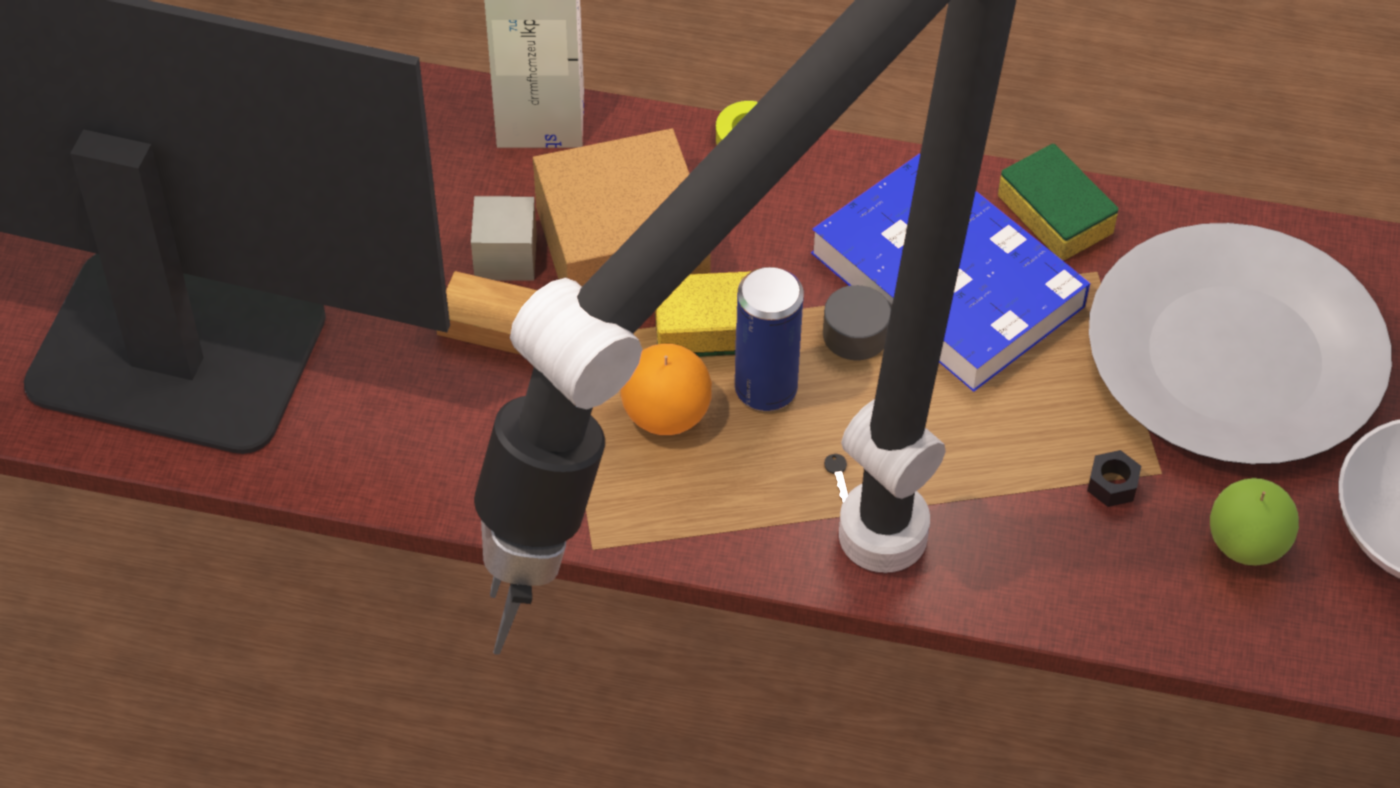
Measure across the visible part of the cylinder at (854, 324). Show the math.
Actual span ≈ 6.4 cm
Edge pixels: (848, 359), (861, 286)
Span in the image = √((861 − 848)² + (359 − 286)²) = 74 px
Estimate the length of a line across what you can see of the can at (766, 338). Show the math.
Actual span ≈ 5.1 cm
Edge pixels: (736, 338), (800, 340)
Span in the image = √((800 − 736)² + (340 − 338)²) = 64 px
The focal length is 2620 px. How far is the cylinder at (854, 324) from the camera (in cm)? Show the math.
Depth = focal length × actual span ÷ span in the image = 2620 × 6.4 ÷ 74 = 226.6 cm
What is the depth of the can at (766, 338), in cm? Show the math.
Depth = focal length × actual span ÷ span in the image = 2620 × 5.1 ÷ 64 = 208.8 cm
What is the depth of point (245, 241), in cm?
204.7
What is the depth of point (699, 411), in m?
2.129
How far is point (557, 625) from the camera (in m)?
2.849
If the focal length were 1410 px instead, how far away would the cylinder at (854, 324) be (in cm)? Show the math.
Depth = focal length × actual span ÷ span in the image = 1410 × 6.4 ÷ 74 = 121.9 cm
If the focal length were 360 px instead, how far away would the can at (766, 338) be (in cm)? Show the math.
Depth = focal length × actual span ÷ span in the image = 360 × 5.1 ÷ 64 = 28.7 cm
